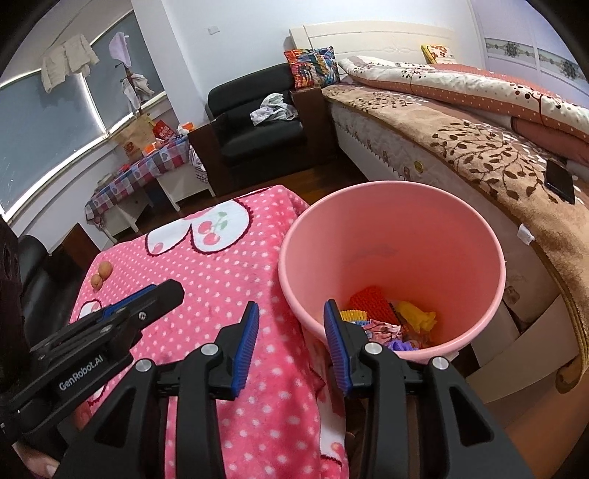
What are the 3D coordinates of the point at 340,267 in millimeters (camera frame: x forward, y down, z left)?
(327, 26, -70)

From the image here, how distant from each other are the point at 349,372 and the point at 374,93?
3.820 feet

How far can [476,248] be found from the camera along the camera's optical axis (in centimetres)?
18.6

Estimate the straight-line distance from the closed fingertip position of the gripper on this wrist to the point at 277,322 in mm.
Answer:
76

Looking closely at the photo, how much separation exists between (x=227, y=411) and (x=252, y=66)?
2.201 metres

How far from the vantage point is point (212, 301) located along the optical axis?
0.823 ft

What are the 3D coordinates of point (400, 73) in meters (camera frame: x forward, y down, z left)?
(0.706, -0.794, -0.485)

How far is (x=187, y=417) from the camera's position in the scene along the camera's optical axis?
0.149 ft

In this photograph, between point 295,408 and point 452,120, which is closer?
point 295,408

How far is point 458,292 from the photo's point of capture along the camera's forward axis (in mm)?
227

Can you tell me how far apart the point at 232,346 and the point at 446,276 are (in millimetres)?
288

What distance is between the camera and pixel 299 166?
1.446 meters

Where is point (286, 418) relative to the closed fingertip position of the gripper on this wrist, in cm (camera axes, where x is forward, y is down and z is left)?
(0.5, 8.8, 0.6)

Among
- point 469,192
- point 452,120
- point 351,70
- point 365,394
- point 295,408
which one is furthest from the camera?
point 351,70

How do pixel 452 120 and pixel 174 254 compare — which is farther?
pixel 452 120

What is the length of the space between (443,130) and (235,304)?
0.565 meters

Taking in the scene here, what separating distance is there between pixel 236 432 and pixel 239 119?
182.1 centimetres

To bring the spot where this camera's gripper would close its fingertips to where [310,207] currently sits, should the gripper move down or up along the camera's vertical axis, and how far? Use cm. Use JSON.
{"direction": "up", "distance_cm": 8.5}

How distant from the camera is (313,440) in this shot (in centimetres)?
12.5

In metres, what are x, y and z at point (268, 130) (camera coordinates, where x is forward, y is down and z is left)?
(1.302, -0.755, 0.155)

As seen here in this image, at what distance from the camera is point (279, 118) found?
1.349 metres

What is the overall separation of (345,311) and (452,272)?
18.1cm

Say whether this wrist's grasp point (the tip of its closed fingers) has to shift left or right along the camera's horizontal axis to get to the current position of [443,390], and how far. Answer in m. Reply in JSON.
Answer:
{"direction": "right", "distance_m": 0.048}

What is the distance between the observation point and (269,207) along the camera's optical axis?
33.5cm

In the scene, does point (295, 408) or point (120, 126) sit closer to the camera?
point (295, 408)

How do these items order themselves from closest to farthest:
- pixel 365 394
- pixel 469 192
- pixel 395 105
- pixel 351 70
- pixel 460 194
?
pixel 365 394, pixel 469 192, pixel 460 194, pixel 395 105, pixel 351 70

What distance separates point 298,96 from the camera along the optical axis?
1.147 m
